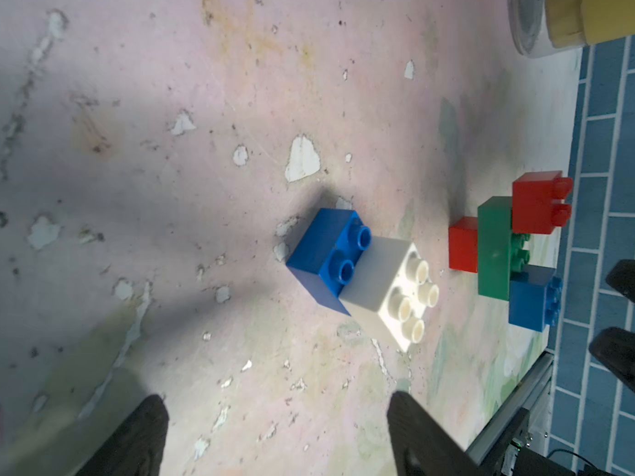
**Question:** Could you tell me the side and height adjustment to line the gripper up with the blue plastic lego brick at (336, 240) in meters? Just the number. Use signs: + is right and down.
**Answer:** (+0.024, -0.027)

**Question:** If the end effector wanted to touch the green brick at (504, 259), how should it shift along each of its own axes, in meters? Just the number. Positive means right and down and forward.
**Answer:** (+0.151, +0.024, +0.109)

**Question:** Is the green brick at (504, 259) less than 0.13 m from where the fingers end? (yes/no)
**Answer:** No.

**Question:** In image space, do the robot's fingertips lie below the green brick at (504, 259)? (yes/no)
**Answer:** Yes.

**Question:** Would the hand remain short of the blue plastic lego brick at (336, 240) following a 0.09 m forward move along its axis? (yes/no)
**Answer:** No.

